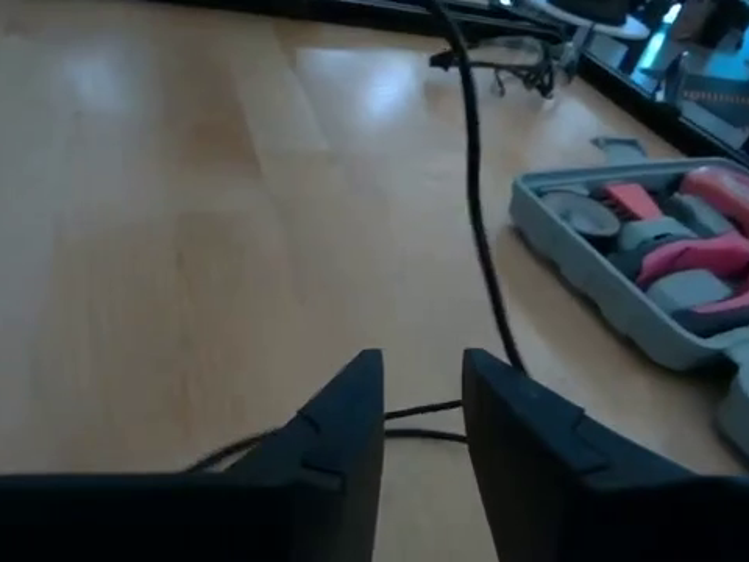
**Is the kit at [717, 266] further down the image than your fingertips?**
Nope

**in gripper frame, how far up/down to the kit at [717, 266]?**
Down: 2.4 centimeters

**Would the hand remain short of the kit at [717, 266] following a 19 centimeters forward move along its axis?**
Nope

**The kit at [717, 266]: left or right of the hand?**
Right

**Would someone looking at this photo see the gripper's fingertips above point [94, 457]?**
Yep

